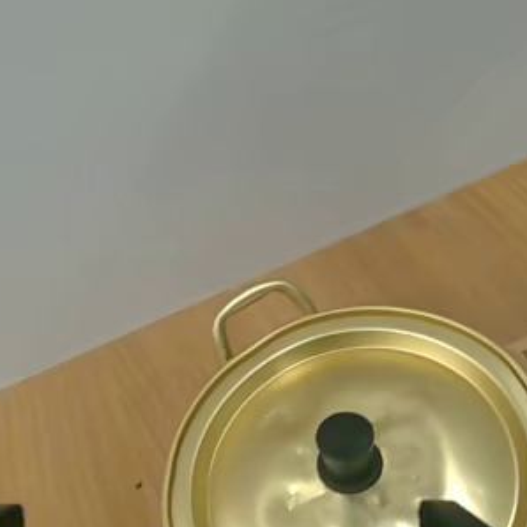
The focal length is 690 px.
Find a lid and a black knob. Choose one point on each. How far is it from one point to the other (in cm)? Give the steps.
Lid: pixel (425, 451), depth ~ 28.8 cm
Black knob: pixel (349, 451), depth ~ 26.7 cm
Offset across the image ~ 3.3 cm
Depth offset = 28.8 - 26.7 = 2.1 cm
Straight-line distance = sqrt(offset across the image**2 + depth offset**2) = sqrt(3.3**2 + 2.1**2) = 3.9 cm
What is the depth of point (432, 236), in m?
0.46
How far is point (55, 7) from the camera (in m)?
0.31
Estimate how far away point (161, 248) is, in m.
0.43
